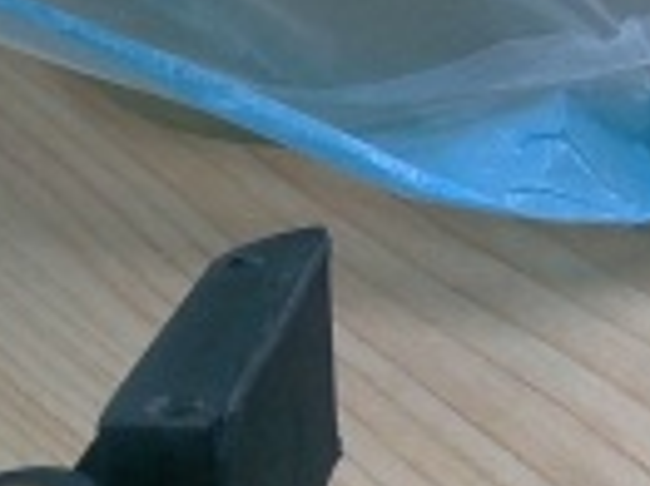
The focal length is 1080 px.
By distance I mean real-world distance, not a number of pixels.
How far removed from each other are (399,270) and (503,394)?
0.032 metres

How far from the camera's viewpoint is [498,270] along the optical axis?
0.585 ft

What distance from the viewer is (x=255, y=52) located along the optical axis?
183mm

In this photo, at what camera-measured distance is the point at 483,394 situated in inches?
6.42

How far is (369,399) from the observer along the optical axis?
169mm

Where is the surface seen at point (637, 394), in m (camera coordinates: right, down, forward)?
(0.046, 0.023, 0.155)

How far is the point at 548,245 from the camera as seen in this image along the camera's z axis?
0.588 feet

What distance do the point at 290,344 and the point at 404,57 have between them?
0.326 ft

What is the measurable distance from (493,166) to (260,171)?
0.052 metres

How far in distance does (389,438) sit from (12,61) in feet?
0.464

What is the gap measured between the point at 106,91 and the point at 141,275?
57 mm

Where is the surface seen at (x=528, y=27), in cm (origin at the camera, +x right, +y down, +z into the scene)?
(3.3, -3.5, 17.2)

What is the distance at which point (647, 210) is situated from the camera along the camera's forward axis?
0.166 m

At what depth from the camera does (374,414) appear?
0.167m

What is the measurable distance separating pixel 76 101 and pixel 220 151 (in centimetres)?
4.1

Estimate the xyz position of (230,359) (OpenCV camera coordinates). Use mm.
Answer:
(-7, 9, 84)

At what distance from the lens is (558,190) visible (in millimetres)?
172

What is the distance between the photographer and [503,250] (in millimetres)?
181
